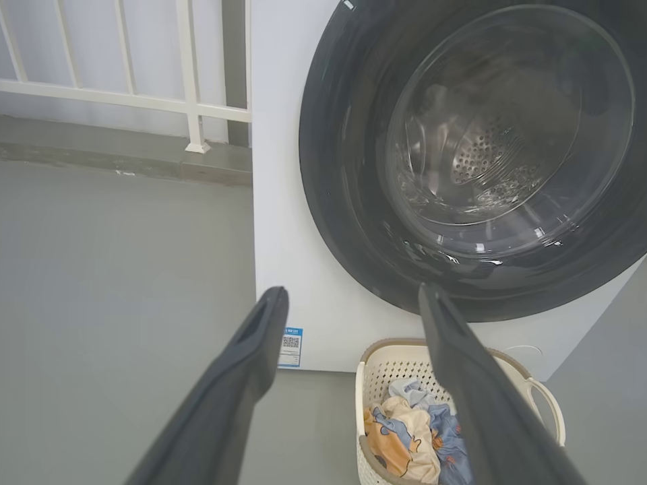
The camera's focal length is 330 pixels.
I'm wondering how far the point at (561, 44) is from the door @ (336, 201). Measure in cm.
roughly 29.3 centimeters
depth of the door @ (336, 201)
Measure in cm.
roughly 38.3 centimeters
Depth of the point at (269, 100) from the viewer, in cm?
roughly 34.8 centimeters
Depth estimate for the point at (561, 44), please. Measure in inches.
roughly 12.3 inches
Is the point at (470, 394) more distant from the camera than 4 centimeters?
yes
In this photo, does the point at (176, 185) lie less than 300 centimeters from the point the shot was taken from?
yes
